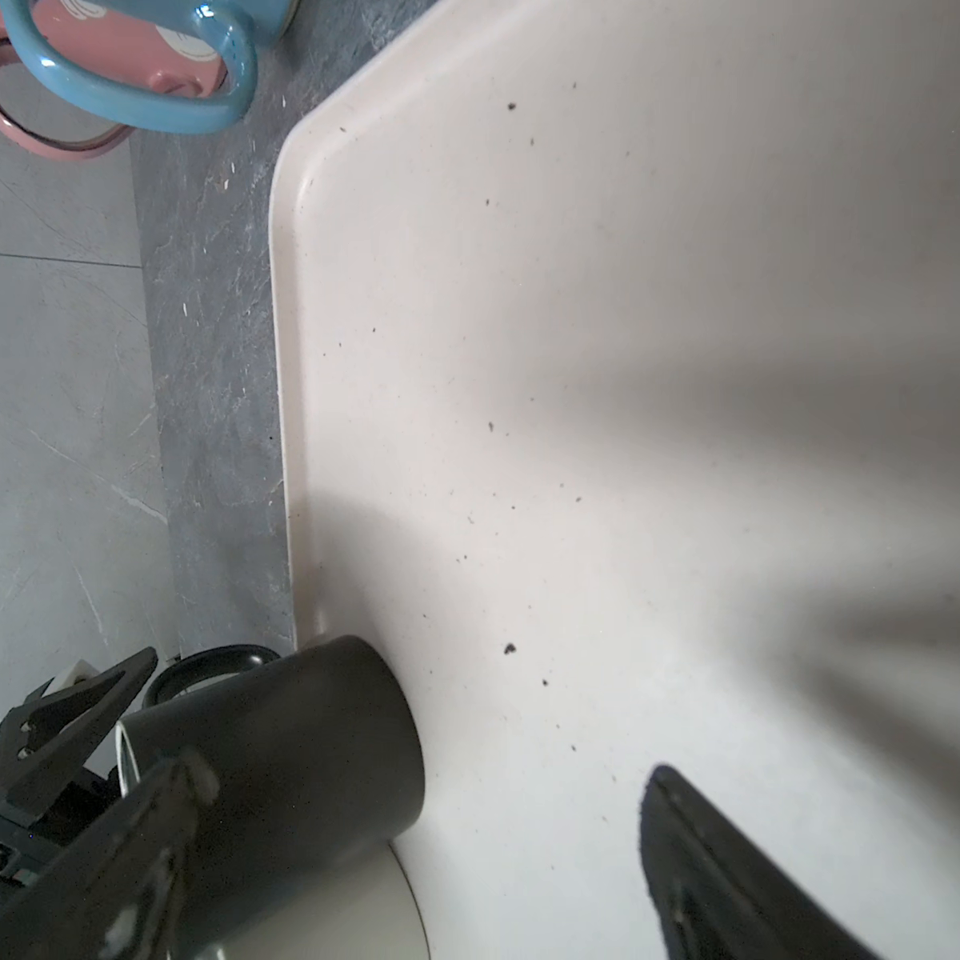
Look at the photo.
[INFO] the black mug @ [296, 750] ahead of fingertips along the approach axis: 6.9 centimetres
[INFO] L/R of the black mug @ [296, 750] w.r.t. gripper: Left
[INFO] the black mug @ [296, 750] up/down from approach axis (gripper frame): 7.8 centimetres down
